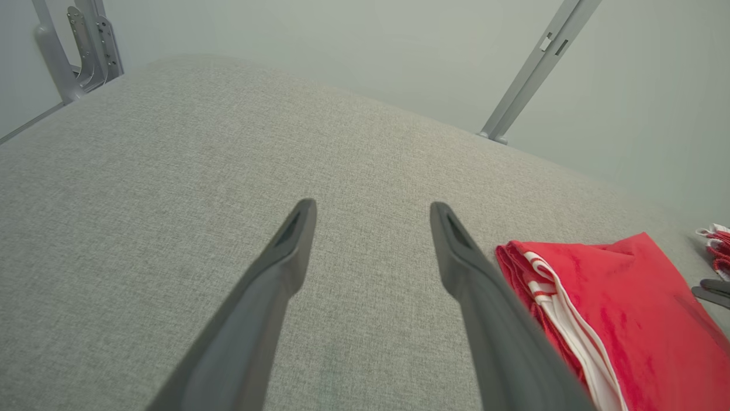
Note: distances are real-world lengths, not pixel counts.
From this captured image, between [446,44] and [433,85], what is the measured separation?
0.293ft

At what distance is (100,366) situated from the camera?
14.0cm

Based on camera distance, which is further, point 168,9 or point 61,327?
point 168,9

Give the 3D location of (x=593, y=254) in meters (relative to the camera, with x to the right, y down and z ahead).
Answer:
(0.218, 0.047, 0.270)

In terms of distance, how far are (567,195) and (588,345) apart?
21.4cm

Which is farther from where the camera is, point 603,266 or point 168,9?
point 168,9

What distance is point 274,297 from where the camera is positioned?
7.4 centimetres

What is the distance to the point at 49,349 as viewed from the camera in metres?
0.137

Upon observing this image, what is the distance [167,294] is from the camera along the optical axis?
0.168 meters

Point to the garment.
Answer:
(634,321)

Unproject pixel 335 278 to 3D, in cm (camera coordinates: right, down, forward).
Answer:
(-2.1, 5.1, 20.2)

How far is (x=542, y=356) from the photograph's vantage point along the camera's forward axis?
0.191ft

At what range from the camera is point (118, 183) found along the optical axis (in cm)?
20.5

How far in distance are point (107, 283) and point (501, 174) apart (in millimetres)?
379

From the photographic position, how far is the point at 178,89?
11.74 inches

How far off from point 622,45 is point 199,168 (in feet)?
2.563

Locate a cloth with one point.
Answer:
(720, 251)

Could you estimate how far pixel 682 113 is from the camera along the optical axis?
0.600 metres

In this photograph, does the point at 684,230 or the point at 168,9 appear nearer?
the point at 684,230
